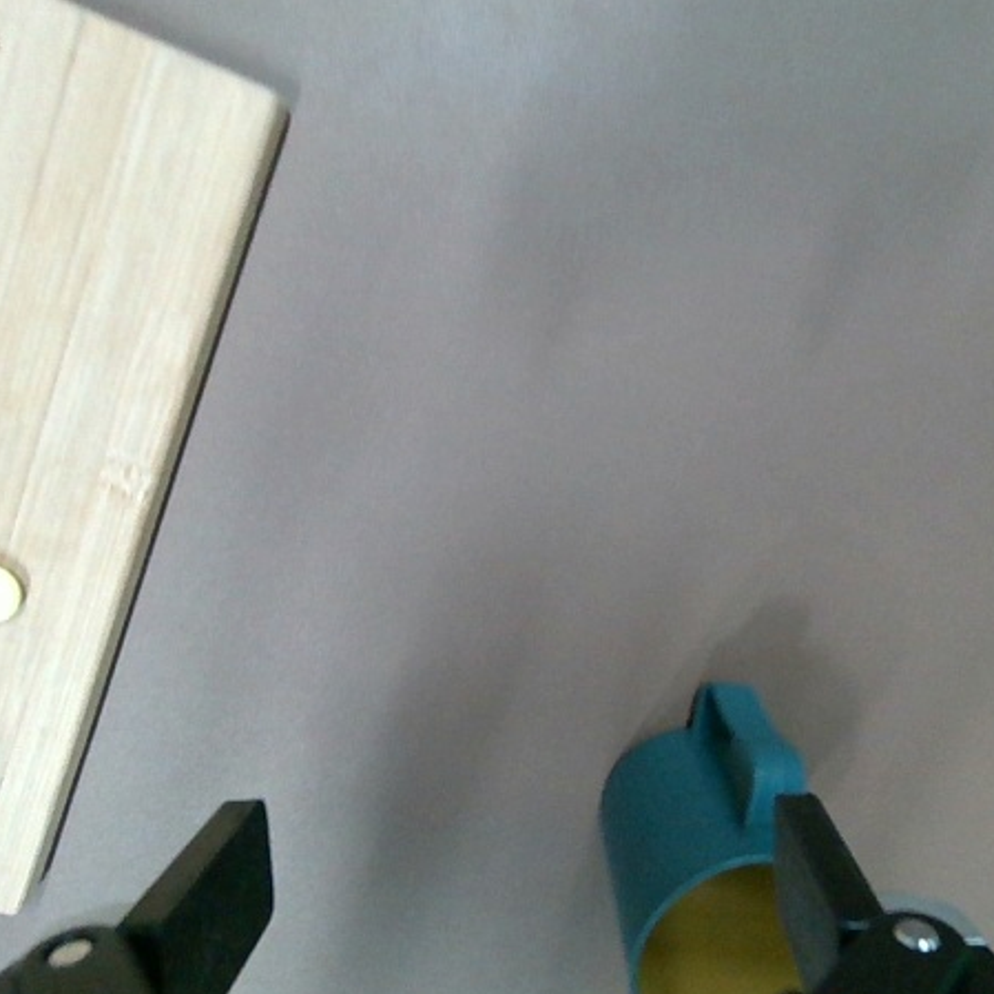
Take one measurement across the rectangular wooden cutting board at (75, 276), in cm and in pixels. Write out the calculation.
Actual size ≈ 27.1 cm
Endpoints: (75, 7), (75, 775)
Apparent size = 775 - 7 = 768 px
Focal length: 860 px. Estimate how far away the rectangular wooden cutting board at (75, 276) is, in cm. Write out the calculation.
Distance = focal length × actual size / apparent size = 860 × 27.1 / 768 = 30.3 cm
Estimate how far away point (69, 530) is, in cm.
30.1
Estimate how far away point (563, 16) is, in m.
0.297
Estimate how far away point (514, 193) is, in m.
0.309
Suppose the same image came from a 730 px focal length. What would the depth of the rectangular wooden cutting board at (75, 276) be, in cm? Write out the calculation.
Distance = focal length × actual size / apparent size = 730 × 27.1 / 768 = 25.8 cm
